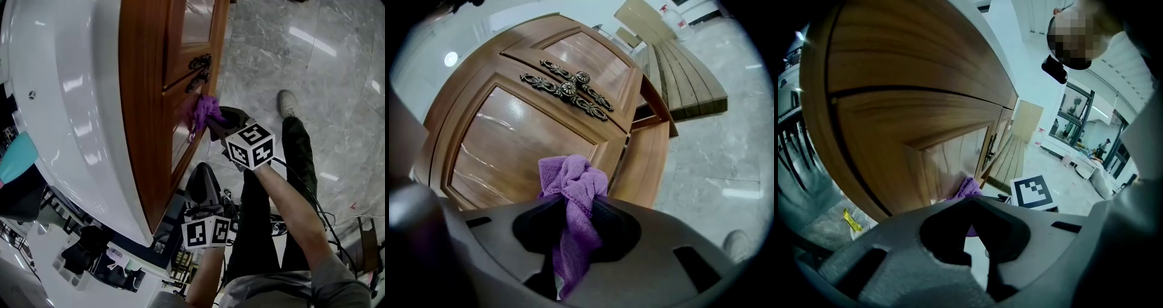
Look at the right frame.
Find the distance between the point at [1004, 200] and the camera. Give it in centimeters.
14.2cm
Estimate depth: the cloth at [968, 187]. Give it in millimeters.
218mm
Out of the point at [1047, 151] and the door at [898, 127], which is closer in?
The door at [898, 127]
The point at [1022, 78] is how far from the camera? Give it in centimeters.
168.4cm
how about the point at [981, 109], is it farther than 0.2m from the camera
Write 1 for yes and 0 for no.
0
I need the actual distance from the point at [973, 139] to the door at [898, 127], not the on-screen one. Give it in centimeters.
13.3cm
